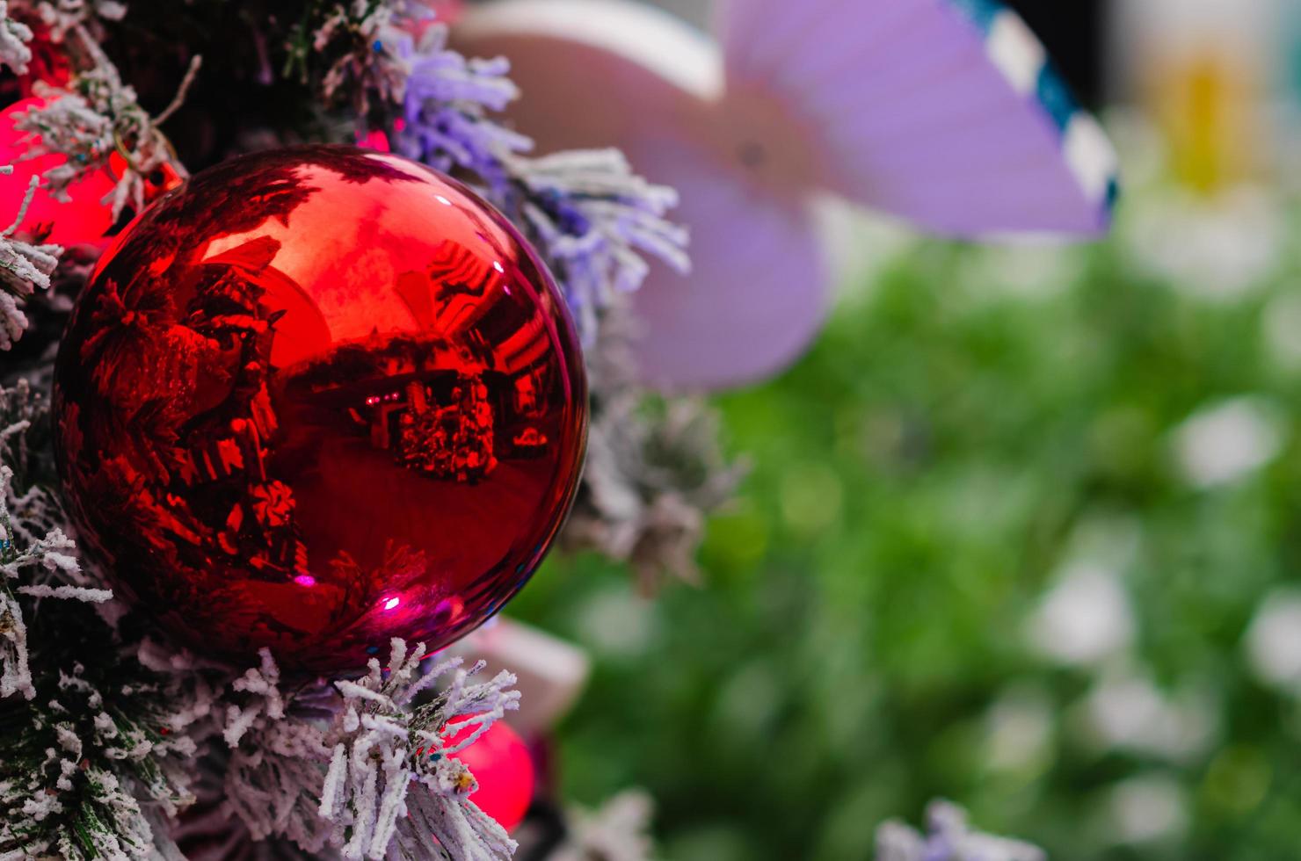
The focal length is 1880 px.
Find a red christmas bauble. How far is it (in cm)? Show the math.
Pixel: (319, 408)
Edges: (57, 443), (580, 376)
Apparent span = √((580 - 57)² + (443 - 376)²) = 527 px
True span ≈ 8.0 cm
Distance = focal length × true span / apparent span = 1880 × 8.0 / 527 = 28.5 cm
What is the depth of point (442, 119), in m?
0.327
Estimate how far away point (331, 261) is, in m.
0.283
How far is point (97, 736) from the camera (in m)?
0.288
